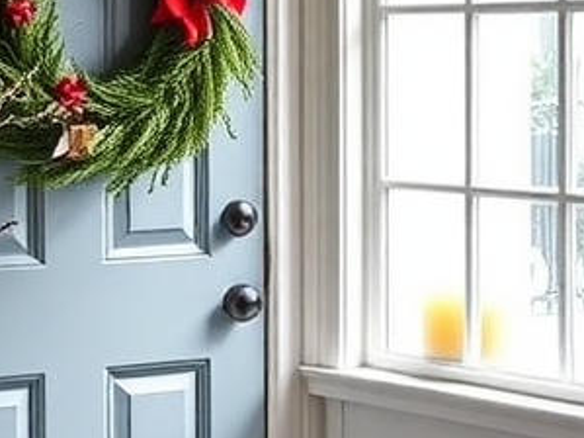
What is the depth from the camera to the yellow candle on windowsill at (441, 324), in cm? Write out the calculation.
Opposite edges: (444, 295), (444, 362)
Actual size parallel to the image plane ≈ 12.0 cm
Size in the image = 362 - 295 = 67 px
Focal length ≈ 2160 px
Distance = focal length · actual size / size in the image = 2160 · 12.0 / 67 = 386.9 cm
